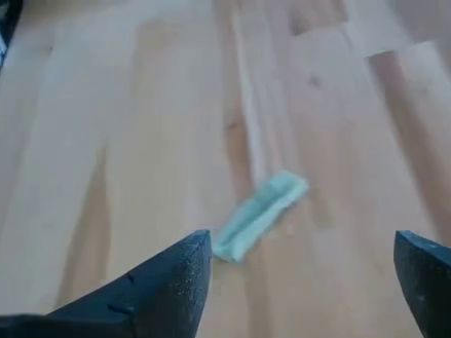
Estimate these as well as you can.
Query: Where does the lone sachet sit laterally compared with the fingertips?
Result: 1.9 cm left.
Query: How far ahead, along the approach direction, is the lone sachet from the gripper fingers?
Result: 7.8 cm.
